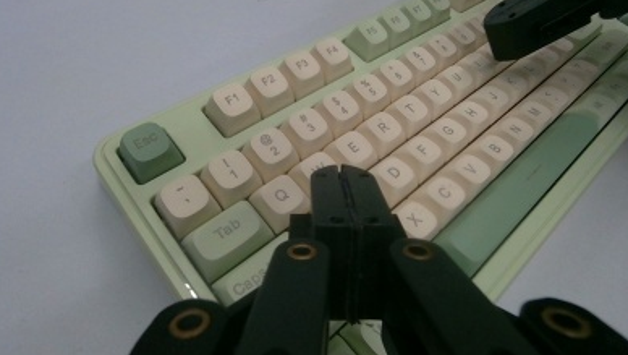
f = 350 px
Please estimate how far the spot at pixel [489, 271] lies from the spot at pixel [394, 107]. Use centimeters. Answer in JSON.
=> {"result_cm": 7.9}
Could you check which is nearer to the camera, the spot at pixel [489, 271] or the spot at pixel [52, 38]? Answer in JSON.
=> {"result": "spot at pixel [489, 271]"}
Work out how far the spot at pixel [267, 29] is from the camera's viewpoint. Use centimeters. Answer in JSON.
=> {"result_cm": 23.7}
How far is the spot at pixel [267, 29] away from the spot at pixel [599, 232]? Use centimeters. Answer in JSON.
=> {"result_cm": 22.2}
